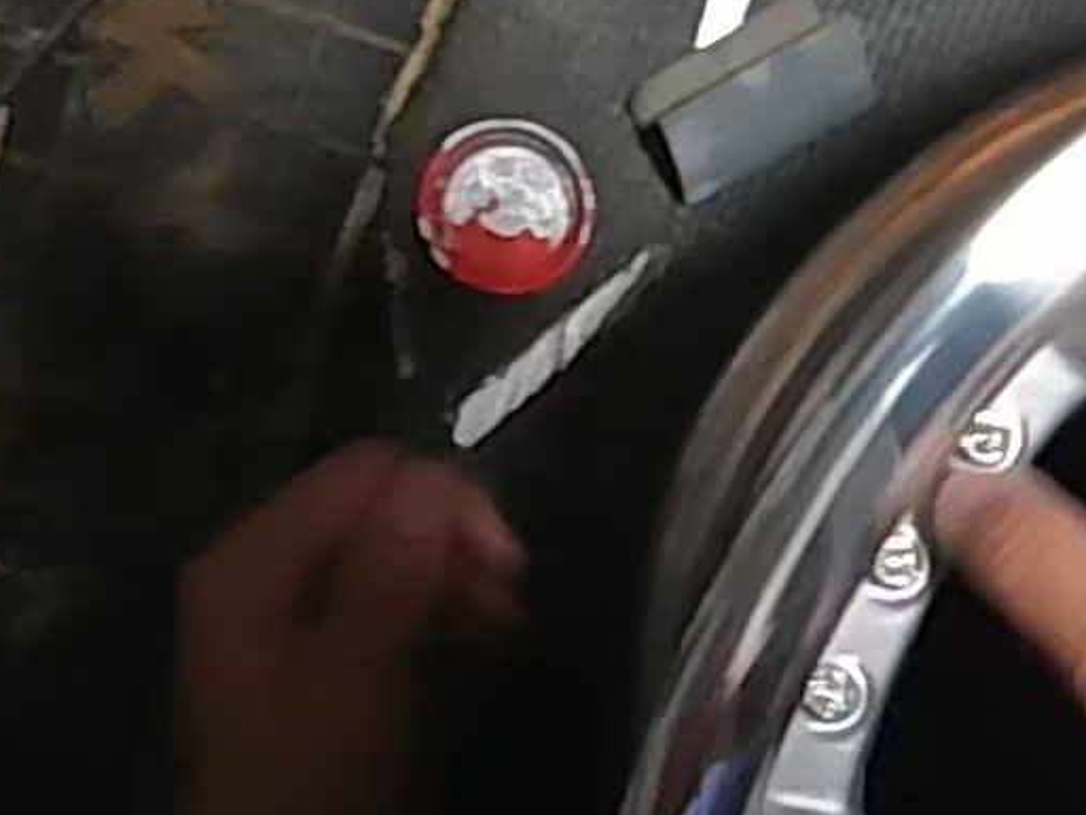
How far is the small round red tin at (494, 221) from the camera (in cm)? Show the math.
Opposite edges: (413, 207), (596, 207)
Actual span ~ 5.0 cm
Apparent span = 596 - 413 = 183 px
Focal length ~ 1450 px
Depth = focal length * actual span / apparent span = 1450 * 5.0 / 183 = 39.6 cm
